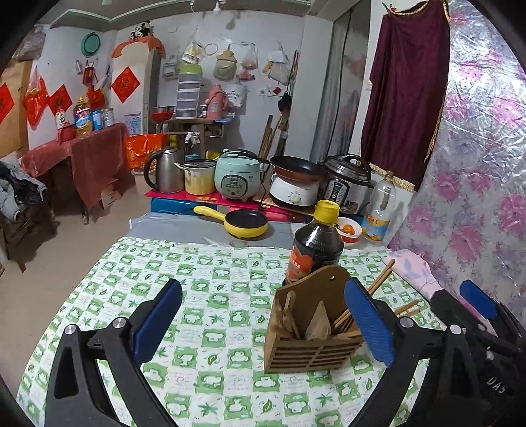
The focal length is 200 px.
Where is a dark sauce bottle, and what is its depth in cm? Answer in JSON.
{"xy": [316, 243], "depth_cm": 26.3}
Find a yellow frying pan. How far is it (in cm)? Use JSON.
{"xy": [242, 222], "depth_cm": 67.7}
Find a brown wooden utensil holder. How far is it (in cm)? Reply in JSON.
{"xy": [313, 354], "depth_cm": 24.7}
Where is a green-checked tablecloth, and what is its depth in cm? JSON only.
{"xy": [210, 315], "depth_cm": 37.1}
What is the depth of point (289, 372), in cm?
27.9
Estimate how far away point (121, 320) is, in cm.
6.3
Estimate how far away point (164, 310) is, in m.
0.08
